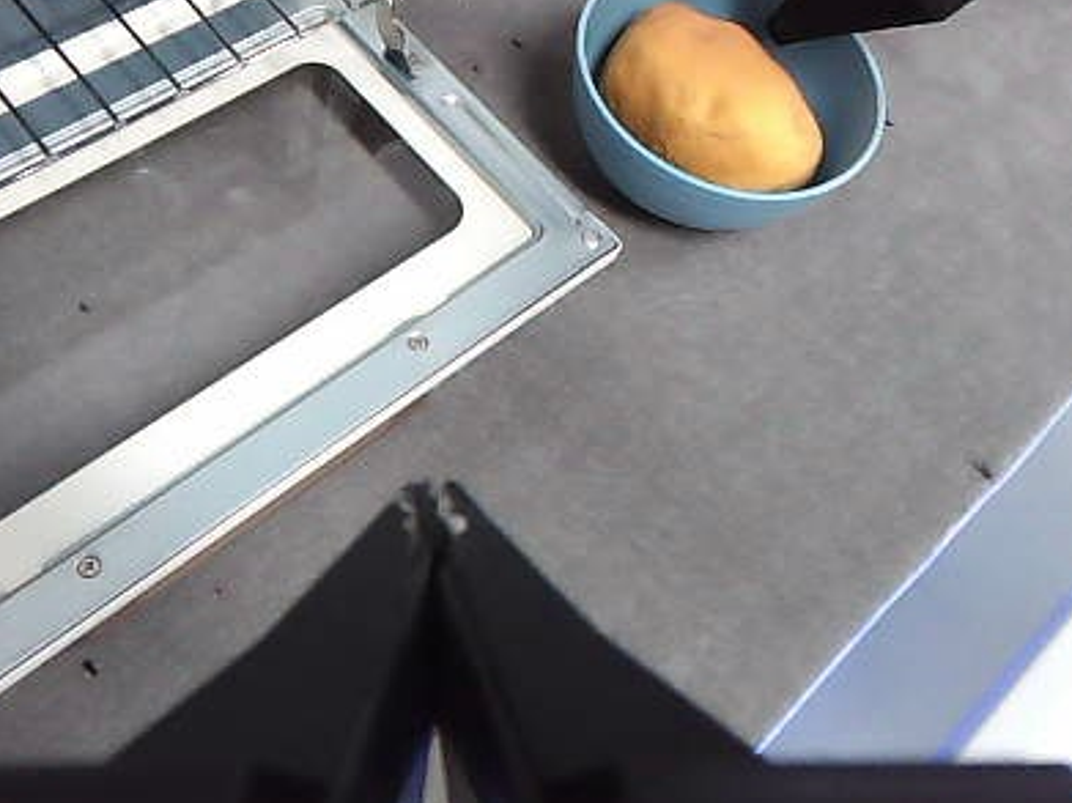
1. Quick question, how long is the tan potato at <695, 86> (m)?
Roughly 0.089 m at its longest.
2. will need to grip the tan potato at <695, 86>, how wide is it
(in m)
I'd estimate 0.056 m.
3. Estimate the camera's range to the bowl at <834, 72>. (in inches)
19.4 in or so.
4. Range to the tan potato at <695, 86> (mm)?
464 mm.
